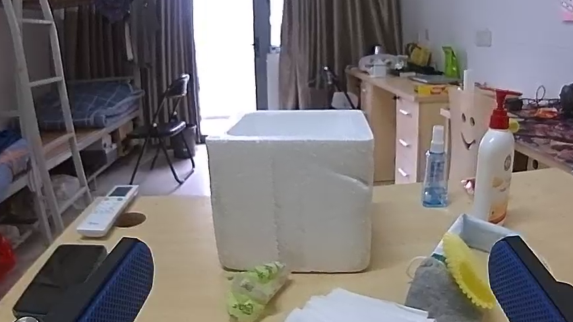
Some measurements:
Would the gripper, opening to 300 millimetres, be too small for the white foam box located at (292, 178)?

No.

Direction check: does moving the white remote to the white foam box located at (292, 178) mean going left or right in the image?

right

